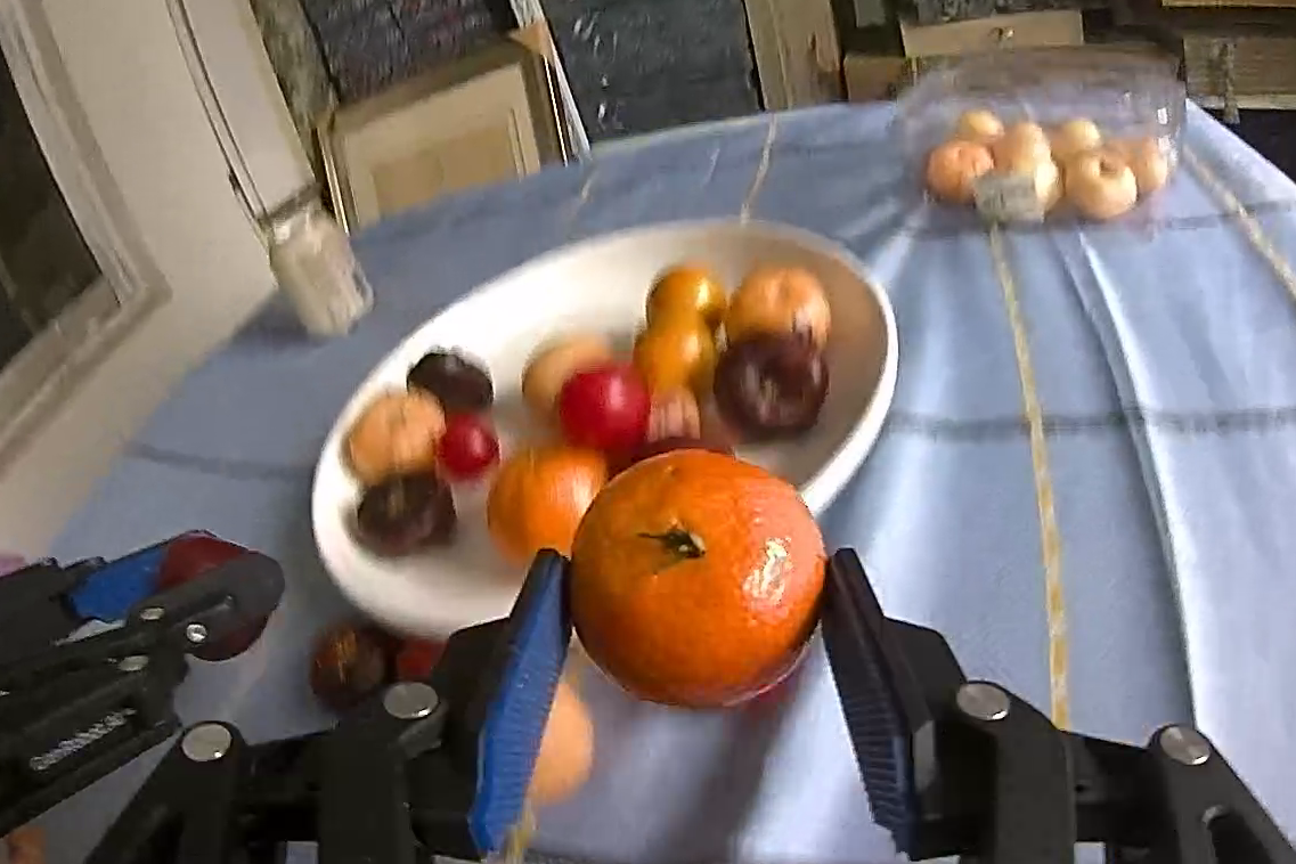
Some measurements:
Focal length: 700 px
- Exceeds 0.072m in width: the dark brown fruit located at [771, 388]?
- No
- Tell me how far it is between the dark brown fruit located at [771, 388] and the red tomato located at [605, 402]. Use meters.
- 0.07m
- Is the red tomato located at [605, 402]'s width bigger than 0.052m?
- No
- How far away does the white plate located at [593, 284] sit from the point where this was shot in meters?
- 0.38m
